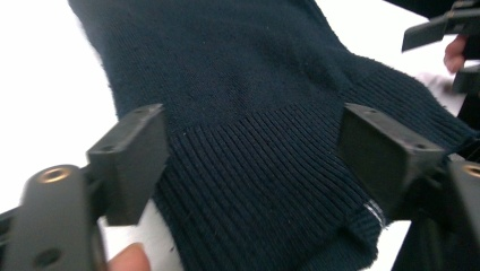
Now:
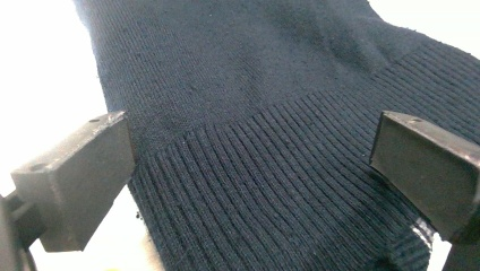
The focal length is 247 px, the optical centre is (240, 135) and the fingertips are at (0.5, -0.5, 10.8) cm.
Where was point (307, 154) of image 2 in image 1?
[284, 150]
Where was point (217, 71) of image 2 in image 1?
[210, 85]
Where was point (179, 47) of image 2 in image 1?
[179, 65]
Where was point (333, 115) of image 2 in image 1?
[306, 123]
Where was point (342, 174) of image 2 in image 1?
[312, 166]
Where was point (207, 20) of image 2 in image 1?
[201, 46]
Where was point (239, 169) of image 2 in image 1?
[229, 157]
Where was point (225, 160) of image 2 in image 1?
[218, 150]
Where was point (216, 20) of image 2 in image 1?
[209, 47]
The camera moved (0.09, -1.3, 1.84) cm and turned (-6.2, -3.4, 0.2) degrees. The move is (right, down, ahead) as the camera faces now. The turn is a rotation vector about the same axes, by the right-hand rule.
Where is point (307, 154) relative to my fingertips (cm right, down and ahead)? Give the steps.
In image 1: (284, 150)
Lens distortion: small
Without the rotation = (284, 150) rotated by (6.2, 3.4, -0.2) degrees = (299, 123)
Parallax in y = 123 − 154 = -31 px
Pixels from centre = 123 − 135 = -12 px
Depth = (focal length × move down − pixels from centre × move ahead) / parallax = (247 × (-1.3) − (-12) × 1.84) / (-31) = (-321.1 − (-22.08)) / (-31) = -299.02 / (-31) = 9.6 cm
Right of the camera = (x − centre x) × depth / focal length = (307 − 240) × 9.6 / 247 = 2.6 cm
Down from the camera = (y − centre y) × depth / focal length = (154 − 135) × 9.6 / 247 = 0.7 cm
From the fingertips = (right, down, depth) − fingertips = (2.6, 0.7, 9.6) − (0.5, -0.5, 10.8) = (2.1, 1.2, -1.2) cm
Between the fingers? maybe
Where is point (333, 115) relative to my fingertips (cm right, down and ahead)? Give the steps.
In image 1: (306, 123)
Lens distortion: small
Without the rotation = (306, 123) rotated by (6.2, 3.4, -0.2) degrees = (323, 95)
Parallax in y = 95 − 115 = -20 px
Pixels from centre = 95 − 135 = -40 px
Depth = (focal length × move down − pixels from centre × move ahead) / parallax = (247 × (-1.3) − (-40) × 1.84) / (-20) = (-321.1 − (-73.6)) / (-20) = -247.5 / (-20) = 12.4 cm
Right of the camera = (x − centre x) × depth / focal length = (333 − 240) × 12.4 / 247 = 4.7 cm
Down from the camera = (y − centre y) × depth / focal length = (115 − 135) × 12.4 / 247 = -1.0 cm
From the fingertips = (right, down, depth) − fingertips = (4.7, -1.0, 12.4) − (0.5, -0.5, 10.8) = (4.2, -0.5, 1.6) cm
Between the fingers? no
